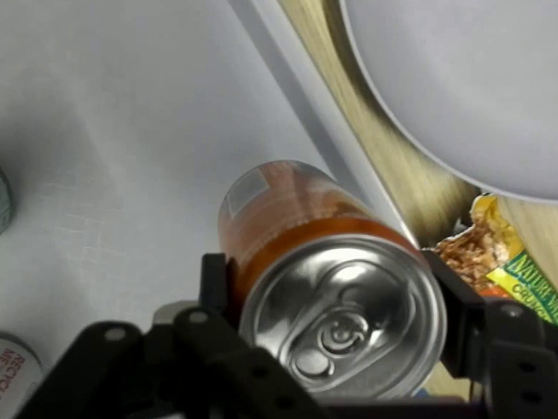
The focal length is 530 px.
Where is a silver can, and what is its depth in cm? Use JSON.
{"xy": [344, 311], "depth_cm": 14.0}
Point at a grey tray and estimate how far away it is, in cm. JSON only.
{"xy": [128, 80], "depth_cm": 27.2}
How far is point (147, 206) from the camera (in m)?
0.30
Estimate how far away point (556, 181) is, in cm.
28.0
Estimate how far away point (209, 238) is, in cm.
30.2
